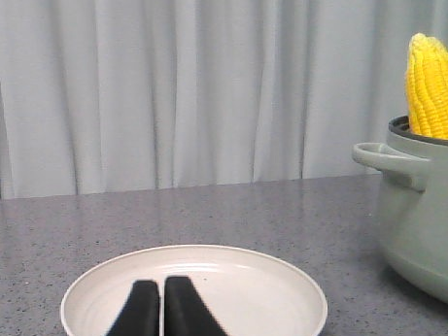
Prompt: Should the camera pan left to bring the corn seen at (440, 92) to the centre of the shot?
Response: no

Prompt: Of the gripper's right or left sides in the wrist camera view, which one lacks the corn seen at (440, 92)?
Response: left

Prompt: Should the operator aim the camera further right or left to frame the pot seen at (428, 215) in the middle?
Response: right

